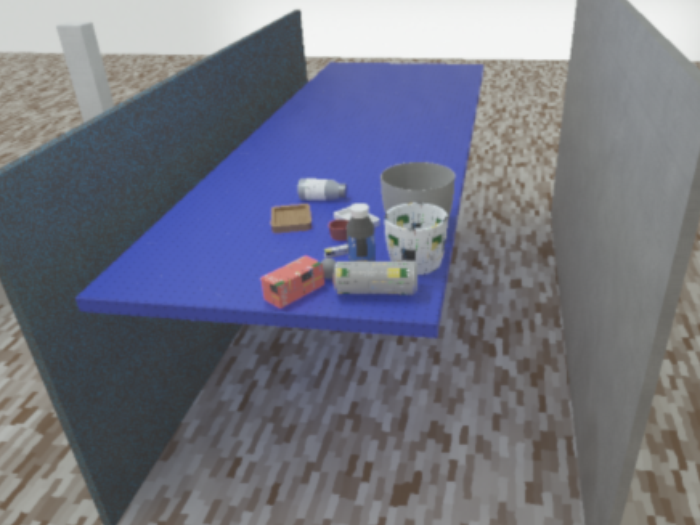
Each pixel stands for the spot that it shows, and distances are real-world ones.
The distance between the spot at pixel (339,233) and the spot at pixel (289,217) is 14.5 cm.
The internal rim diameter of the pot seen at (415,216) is 9.9 cm.
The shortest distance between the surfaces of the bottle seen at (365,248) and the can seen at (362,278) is 3.0 cm.
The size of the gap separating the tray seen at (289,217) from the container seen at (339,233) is 4.7 cm.
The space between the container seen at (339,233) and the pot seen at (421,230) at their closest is 10.4 cm.
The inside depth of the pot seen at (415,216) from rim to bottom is 8.4 cm.
